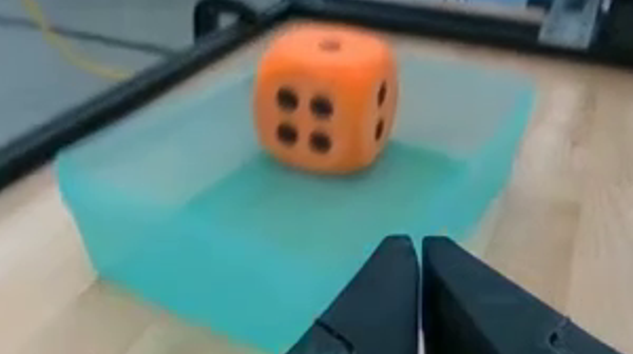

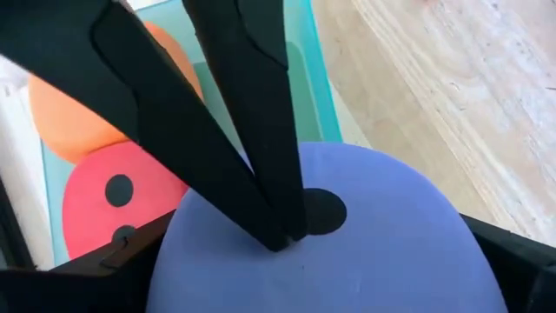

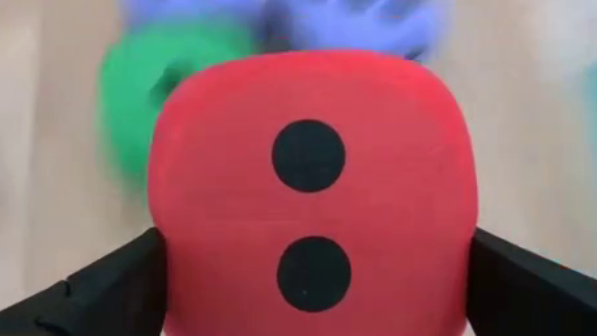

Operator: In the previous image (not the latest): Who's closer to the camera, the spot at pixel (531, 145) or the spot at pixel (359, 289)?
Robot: the spot at pixel (359, 289)
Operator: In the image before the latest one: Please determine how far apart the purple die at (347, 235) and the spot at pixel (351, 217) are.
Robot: approx. 0.6 centimetres
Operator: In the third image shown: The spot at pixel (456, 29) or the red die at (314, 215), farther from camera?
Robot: the spot at pixel (456, 29)
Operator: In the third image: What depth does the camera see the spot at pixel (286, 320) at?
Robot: approx. 9.2 centimetres
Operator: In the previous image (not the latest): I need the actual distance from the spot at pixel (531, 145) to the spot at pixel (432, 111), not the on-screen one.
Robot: approx. 6.9 centimetres
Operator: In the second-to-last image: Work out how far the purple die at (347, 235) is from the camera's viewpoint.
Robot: approx. 7.6 centimetres
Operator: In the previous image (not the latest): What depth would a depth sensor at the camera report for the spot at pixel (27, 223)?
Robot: approx. 25.0 centimetres
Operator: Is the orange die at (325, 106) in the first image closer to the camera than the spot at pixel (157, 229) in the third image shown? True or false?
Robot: false
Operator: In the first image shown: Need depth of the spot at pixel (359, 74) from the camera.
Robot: approx. 43.9 centimetres
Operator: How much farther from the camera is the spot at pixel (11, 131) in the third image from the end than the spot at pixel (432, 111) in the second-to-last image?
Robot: 208.9 centimetres
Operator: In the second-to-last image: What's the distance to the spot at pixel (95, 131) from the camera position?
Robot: approx. 15.7 centimetres
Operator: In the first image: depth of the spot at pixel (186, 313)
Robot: approx. 34.9 centimetres
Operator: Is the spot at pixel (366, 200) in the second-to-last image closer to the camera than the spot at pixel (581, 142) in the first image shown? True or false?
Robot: true
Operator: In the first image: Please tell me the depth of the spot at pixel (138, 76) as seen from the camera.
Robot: approx. 58.6 centimetres
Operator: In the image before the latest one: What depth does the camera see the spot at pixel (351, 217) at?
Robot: approx. 8.0 centimetres
